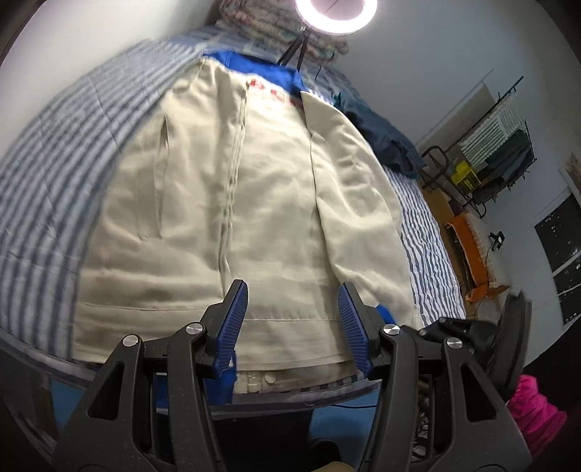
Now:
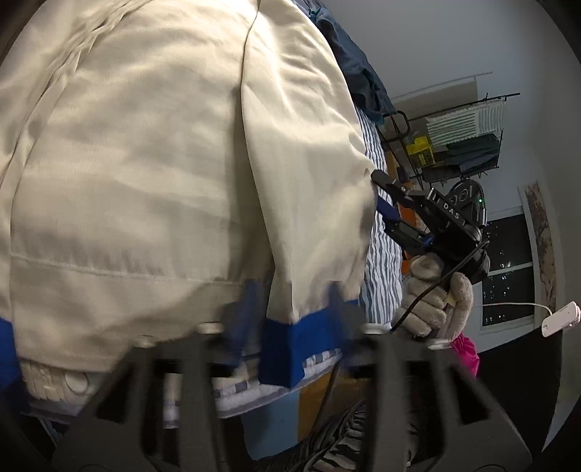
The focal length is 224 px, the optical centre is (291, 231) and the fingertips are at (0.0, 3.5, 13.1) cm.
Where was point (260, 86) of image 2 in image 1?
[327, 194]
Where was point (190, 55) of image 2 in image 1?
[288, 193]
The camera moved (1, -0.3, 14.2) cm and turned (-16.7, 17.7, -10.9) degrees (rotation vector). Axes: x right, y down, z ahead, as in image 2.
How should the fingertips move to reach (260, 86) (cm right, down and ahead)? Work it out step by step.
In image 1: (327, 194)
Lens distortion: too large to triangulate
Depth by eye ~ 16.3 cm
Right of the camera ~ -2.7 cm
Down from the camera ~ -12.5 cm
Offset = (right, down, depth) - fingertips = (-2.7, -12.5, 16.3) - (0.0, 3.5, 13.1) = (-2.7, -16.0, 3.2) cm
If I closed now, would that point be between the fingertips? no
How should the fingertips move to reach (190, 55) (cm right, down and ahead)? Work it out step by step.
In image 1: (288, 193)
Lens distortion: too large to triangulate
Depth by eye ~ 11.9 cm
Right of the camera ~ -7.8 cm
Down from the camera ~ -13.6 cm
Offset = (right, down, depth) - fingertips = (-7.8, -13.6, 11.9) - (0.0, 3.5, 13.1) = (-7.8, -17.1, -1.2) cm
If I closed now, would that point be between the fingertips? no
